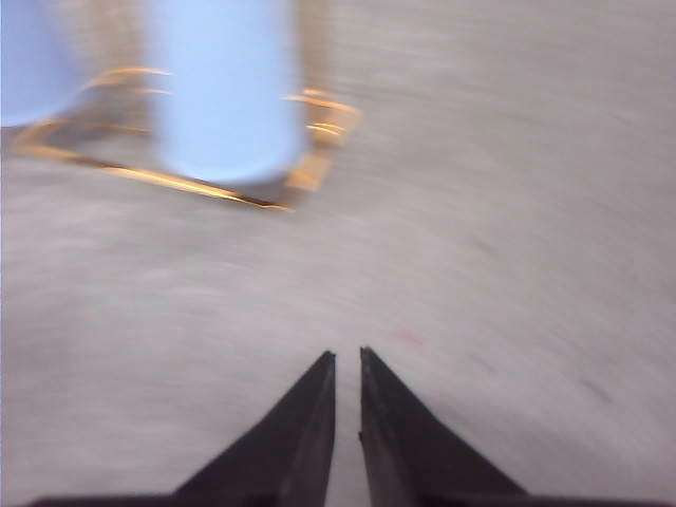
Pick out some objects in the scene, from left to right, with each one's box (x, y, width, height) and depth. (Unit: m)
light blue cylinder: [0, 0, 84, 127]; 0.310 m
light blue cylinder: [146, 0, 161, 185]; 0.251 m

